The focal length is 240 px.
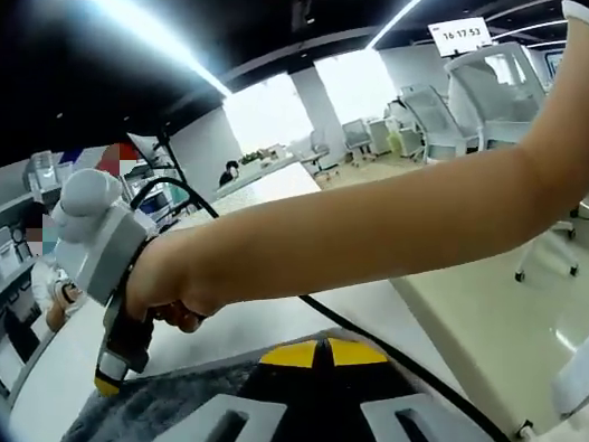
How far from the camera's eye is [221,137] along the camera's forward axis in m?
5.006

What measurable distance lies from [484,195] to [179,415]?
0.223 metres

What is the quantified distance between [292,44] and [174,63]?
2.479m

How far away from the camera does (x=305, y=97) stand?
4.792m

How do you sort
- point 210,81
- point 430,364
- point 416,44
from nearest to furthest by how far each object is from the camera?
1. point 430,364
2. point 210,81
3. point 416,44

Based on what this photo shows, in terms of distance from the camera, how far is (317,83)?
469.5 centimetres

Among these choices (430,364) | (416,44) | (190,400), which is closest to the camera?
(430,364)

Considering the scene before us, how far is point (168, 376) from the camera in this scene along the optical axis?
142mm

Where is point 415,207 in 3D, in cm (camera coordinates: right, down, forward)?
(5.8, -0.7, 10.3)

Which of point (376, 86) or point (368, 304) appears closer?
point (368, 304)

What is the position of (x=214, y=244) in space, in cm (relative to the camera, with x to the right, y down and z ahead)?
(-4.1, 1.1, 11.6)

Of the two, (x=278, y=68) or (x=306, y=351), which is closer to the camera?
(x=306, y=351)

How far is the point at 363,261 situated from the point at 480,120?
45.86 inches

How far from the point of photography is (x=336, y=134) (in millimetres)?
4917

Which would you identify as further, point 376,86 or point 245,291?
point 376,86

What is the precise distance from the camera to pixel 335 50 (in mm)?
4456

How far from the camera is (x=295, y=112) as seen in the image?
16.053ft

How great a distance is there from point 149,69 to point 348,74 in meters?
4.137

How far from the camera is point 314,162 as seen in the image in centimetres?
438.4

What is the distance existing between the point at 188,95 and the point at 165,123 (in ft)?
3.021

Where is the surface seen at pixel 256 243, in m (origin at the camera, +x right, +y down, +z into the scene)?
(-0.018, 0.011, 0.112)

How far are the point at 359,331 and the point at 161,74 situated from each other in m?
4.141

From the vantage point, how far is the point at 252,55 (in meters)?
3.815
